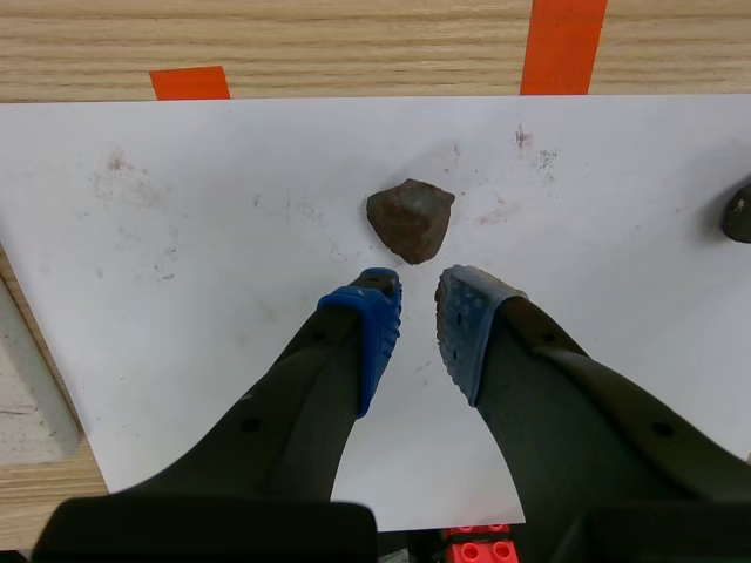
How far should the jaws open to grab the brown mineral located at (x=410, y=218)?
A. 2.6 centimetres
B. 1.4 centimetres
Answer: A
How far from the camera would you say the white paper located at (x=177, y=235) is?
A. 112.1 centimetres
B. 56.9 centimetres
C. 14.6 centimetres
D. 28.9 centimetres
Answer: C
Judging from the image, how far is the white paper located at (x=177, y=235) from the brown mineral located at (x=410, y=218)?
A. 7.5 centimetres
B. 4.2 centimetres
C. 13.4 centimetres
Answer: A
